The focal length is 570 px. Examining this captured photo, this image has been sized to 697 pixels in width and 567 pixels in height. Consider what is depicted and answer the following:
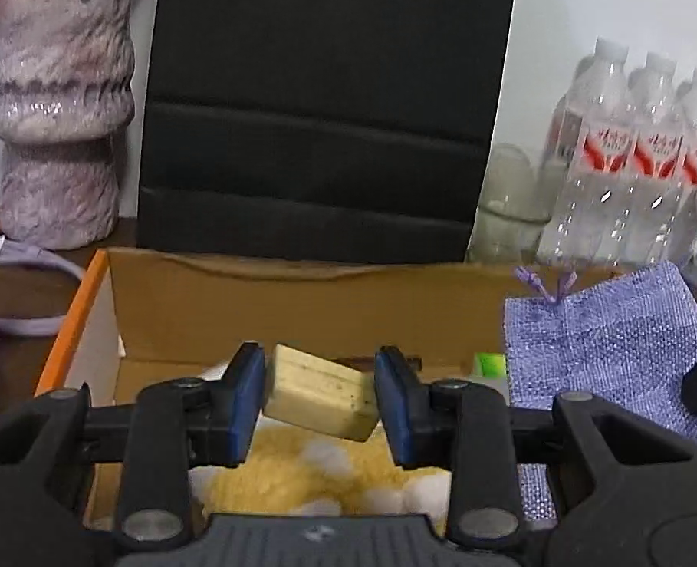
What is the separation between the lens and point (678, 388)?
0.183 meters

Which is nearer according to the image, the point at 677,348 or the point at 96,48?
the point at 677,348

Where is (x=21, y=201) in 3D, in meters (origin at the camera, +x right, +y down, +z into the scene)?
(-0.263, -0.060, 0.406)

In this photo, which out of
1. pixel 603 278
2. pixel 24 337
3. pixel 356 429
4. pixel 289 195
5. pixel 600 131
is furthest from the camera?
pixel 600 131

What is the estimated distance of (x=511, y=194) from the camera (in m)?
0.523

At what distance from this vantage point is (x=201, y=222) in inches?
16.54

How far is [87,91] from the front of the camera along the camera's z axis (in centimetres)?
37.5

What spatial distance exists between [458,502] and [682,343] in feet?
0.536

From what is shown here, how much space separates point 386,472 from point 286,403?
82mm

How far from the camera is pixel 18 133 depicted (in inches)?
14.23

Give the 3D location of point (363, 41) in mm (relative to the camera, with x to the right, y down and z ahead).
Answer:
(11, -169, 378)

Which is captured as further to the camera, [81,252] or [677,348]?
[81,252]

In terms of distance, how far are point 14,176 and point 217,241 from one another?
17.7 cm

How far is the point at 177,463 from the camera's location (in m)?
0.076

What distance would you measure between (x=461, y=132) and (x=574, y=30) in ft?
0.682

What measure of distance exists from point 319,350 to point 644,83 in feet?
1.366

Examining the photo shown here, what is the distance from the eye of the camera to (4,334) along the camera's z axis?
0.315 metres

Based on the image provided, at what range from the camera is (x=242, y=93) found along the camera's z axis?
1.267 ft

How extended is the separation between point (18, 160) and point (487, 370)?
0.377 meters

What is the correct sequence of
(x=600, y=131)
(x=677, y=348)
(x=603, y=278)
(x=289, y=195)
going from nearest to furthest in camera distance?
(x=677, y=348) → (x=603, y=278) → (x=289, y=195) → (x=600, y=131)

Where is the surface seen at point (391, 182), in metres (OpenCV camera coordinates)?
(0.032, -0.074, 0.421)

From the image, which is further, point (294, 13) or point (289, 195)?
point (289, 195)

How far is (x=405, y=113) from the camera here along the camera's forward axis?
15.70 inches
